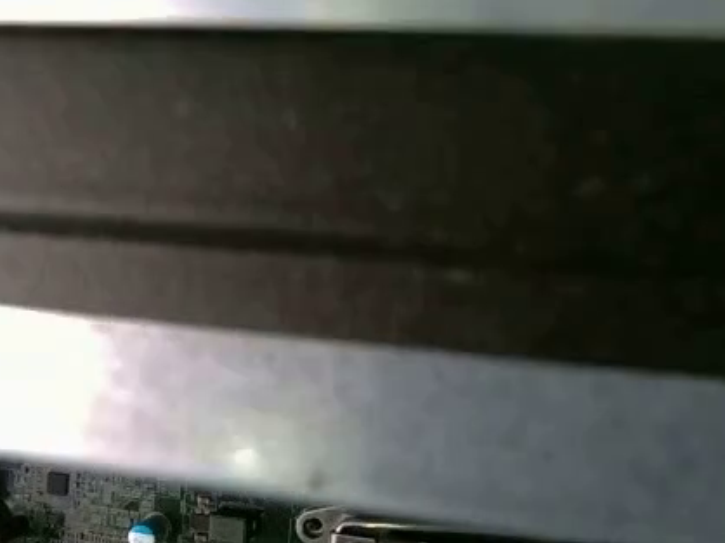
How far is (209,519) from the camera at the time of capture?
182 mm

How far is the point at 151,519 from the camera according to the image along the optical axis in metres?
0.183

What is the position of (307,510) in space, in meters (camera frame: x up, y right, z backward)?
(-0.063, -0.014, -0.178)

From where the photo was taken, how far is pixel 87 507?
0.623ft

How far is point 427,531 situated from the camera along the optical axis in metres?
0.169

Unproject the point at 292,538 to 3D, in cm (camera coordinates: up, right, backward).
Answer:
(-7.1, -1.9, -17.8)

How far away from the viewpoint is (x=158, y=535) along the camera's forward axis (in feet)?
0.594

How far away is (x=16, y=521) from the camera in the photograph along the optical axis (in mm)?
190

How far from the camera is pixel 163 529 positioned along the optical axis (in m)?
0.183

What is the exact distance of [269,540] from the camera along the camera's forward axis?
179 millimetres

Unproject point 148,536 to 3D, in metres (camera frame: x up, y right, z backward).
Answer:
(-0.070, -0.057, -0.177)

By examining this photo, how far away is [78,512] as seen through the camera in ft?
0.625
